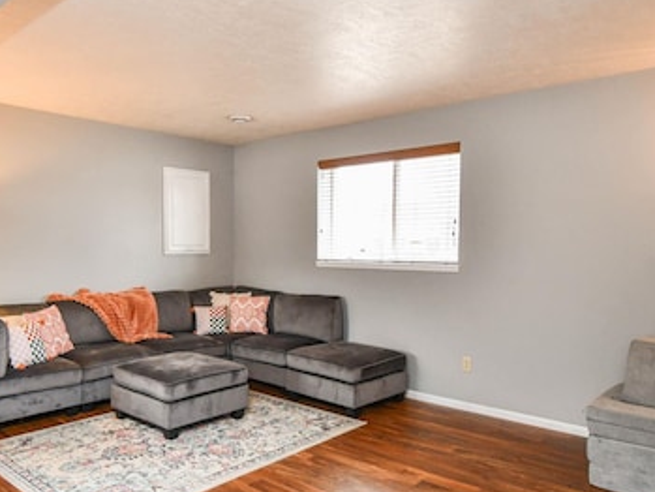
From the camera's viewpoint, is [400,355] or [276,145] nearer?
[400,355]

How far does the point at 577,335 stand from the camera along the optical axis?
156 inches

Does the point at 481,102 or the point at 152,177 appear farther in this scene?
the point at 152,177

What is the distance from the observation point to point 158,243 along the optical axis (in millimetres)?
5451

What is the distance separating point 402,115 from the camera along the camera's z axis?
4.86 m

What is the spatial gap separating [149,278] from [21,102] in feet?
6.68

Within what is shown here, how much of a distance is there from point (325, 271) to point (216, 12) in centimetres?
317

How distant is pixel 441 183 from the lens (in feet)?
15.3

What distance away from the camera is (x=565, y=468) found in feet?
11.0

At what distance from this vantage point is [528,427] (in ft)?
13.5

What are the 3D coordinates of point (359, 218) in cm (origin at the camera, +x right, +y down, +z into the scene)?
(28, -25, 519)

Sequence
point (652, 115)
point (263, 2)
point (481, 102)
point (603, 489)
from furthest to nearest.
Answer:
1. point (481, 102)
2. point (652, 115)
3. point (603, 489)
4. point (263, 2)

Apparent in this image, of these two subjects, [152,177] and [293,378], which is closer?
[293,378]

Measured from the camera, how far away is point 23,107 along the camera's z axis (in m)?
4.36

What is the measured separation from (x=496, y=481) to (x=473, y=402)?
50.8 inches

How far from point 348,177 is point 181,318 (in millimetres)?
2116

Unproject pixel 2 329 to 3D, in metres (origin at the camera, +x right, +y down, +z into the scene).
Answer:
(-2.24, 0.58, 3.51)

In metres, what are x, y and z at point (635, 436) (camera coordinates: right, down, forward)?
(1.58, 0.99, 3.01)

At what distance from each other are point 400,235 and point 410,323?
78cm

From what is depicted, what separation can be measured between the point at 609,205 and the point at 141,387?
337 cm

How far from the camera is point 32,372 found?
362 centimetres

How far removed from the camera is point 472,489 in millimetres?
3030

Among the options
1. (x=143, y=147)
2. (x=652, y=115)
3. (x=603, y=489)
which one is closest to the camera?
(x=603, y=489)
